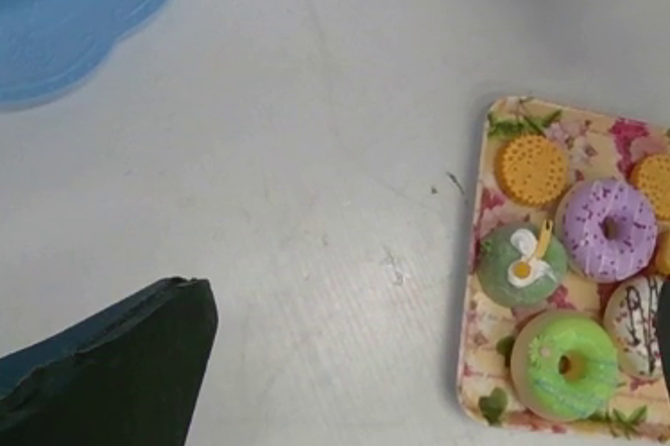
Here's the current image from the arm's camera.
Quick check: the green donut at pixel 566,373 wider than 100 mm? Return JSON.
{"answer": false}
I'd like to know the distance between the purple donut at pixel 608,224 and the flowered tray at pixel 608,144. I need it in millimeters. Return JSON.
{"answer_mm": 63}
